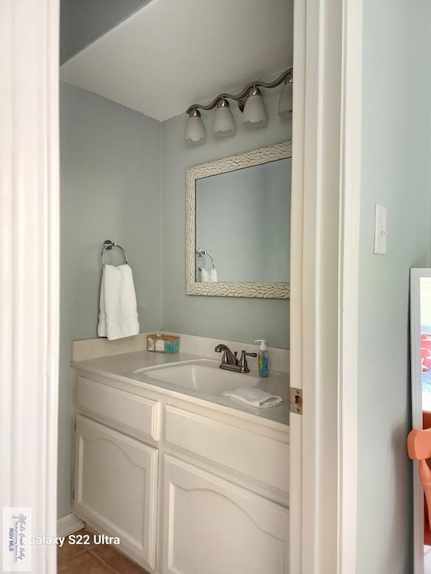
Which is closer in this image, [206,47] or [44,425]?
[44,425]

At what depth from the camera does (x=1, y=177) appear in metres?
0.44

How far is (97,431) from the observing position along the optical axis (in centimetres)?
174

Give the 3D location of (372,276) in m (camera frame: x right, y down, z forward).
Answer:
(0.40, -0.03, 0.98)

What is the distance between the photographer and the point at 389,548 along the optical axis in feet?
3.55

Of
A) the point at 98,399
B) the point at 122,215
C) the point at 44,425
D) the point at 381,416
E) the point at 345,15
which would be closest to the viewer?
the point at 44,425

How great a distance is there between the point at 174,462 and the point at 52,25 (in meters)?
1.35

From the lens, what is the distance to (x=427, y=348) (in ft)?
3.82

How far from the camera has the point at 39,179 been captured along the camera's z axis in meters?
0.47

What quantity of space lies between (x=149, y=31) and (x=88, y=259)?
1042 millimetres

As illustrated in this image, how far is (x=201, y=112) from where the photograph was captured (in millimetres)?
2078

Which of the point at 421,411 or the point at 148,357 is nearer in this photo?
the point at 421,411

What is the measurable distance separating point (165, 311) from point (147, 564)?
4.00 feet

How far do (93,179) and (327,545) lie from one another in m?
1.81

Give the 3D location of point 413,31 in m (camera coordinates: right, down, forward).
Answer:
(0.61, -0.79, 1.20)

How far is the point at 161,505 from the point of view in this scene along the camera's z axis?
147cm

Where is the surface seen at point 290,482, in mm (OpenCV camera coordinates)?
(187, 487, 970)

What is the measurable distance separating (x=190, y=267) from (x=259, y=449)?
115cm

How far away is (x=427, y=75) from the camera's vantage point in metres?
1.29

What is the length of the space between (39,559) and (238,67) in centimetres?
185

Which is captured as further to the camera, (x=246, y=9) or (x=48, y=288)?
(x=246, y=9)

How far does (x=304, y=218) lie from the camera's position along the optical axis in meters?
0.93

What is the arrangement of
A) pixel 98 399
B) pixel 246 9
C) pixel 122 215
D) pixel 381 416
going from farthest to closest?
pixel 122 215 > pixel 98 399 > pixel 246 9 > pixel 381 416
